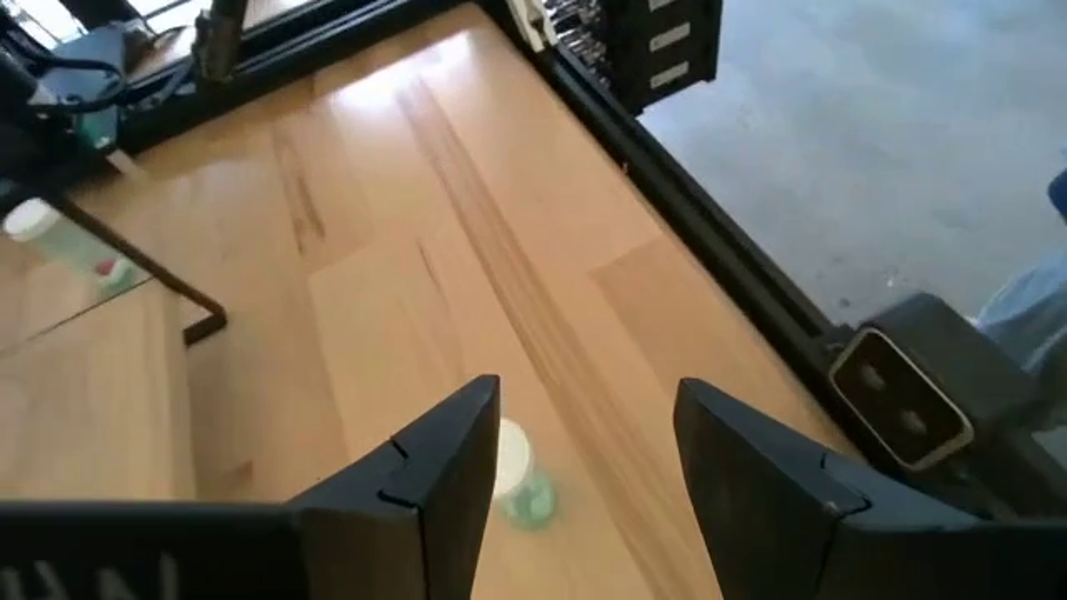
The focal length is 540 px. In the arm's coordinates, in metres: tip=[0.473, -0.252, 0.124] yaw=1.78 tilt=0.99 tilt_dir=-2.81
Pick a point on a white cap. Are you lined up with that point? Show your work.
White cap: pixel (30, 219)
Where the gripper would land if lowered straight down: (627, 537)
Offset right in the picture ≈ -0.306 m
Offset up in the picture ≈ 0.163 m
Picture right, in the arm's axes = (cos(yaw), sin(yaw)) = (cos(1.78), sin(1.78)) = (-0.208, 0.978)
Picture up, in the arm's axes = (-sin(yaw), cos(yaw)) = (-0.978, -0.208)
Move = offset right × picture right + offset up × picture up = -0.306 × (-0.208, 0.978) + 0.163 × (-0.978, -0.208) = (-0.096, -0.333) m
Goal = tip + move = (0.473, -0.252) + (-0.096, -0.333) = (0.377, -0.585) m
Length of the move = √((-0.096)² + (-0.333)²) = 0.347 m
Lined up (within 0.02 m)? 0.347 ≥ 0.02, so no
